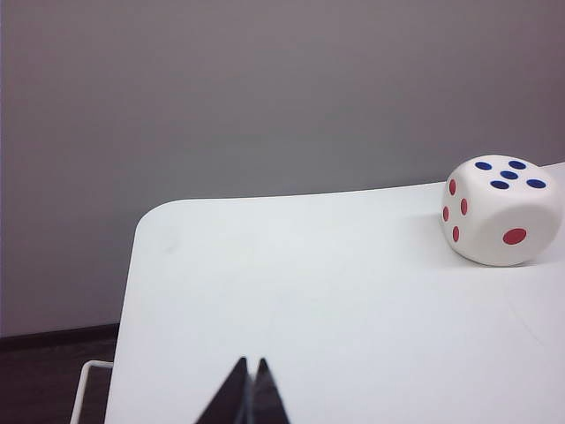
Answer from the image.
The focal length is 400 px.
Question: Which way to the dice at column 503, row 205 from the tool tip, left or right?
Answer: Confirmed: right.

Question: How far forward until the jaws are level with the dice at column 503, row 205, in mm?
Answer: Looks like 250 mm.

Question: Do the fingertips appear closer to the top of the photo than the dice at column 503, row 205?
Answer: No.

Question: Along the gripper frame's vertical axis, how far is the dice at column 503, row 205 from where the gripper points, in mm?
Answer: Move the gripper 86 mm down.

